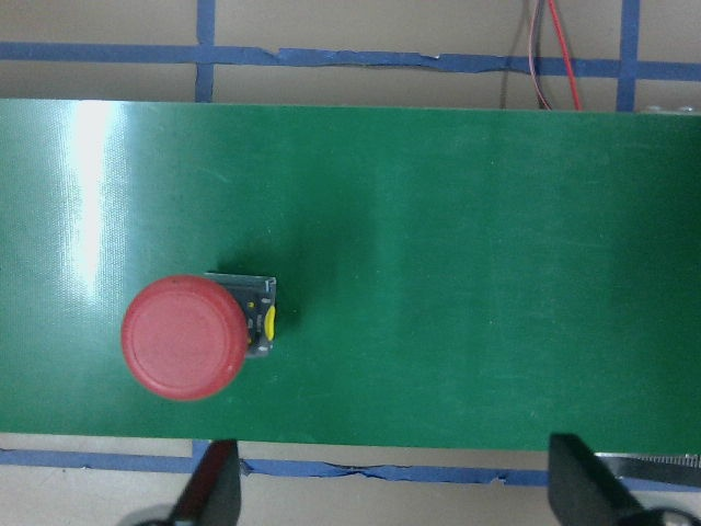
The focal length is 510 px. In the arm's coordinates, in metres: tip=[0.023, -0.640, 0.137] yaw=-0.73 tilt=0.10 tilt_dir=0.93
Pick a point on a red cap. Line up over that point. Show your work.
Red cap: pixel (183, 328)
Where the gripper would land: (381, 391)
Error right in the picture ≈ -0.062 m
Error up in the picture ≈ 0.038 m
Picture right, in the arm's axes = (cos(yaw), sin(yaw)) = (cos(-0.73), sin(-0.73)) = (0.745, -0.667)
Picture up, in the arm's axes = (-sin(yaw), cos(yaw)) = (0.667, 0.745)
Move = error right · picture right + error up · picture up = -0.062 · (0.745, -0.667) + 0.038 · (0.667, 0.745) = (-0.021, 0.070) m
Goal = tip + move = (0.023, -0.640) + (-0.021, 0.070) = (0.002, -0.570) m
Length of the move = √((-0.021)² + 0.070²) = 0.073 m
Lined up before moving (within 0.02 m)? 0.073 ≥ 0.02, so no
